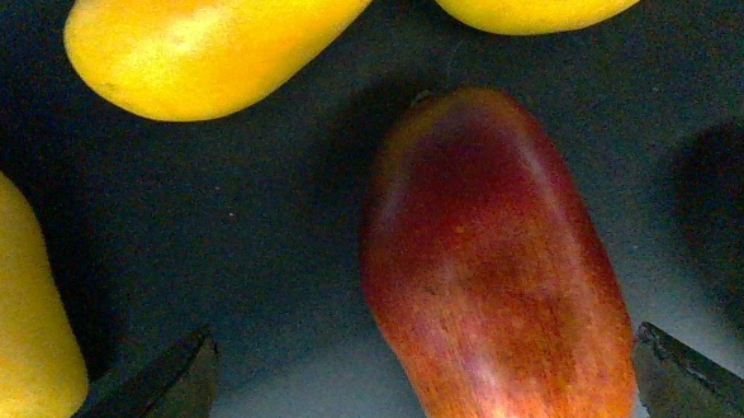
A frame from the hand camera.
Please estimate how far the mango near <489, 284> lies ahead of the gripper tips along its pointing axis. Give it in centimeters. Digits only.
2.0
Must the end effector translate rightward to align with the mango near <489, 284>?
yes
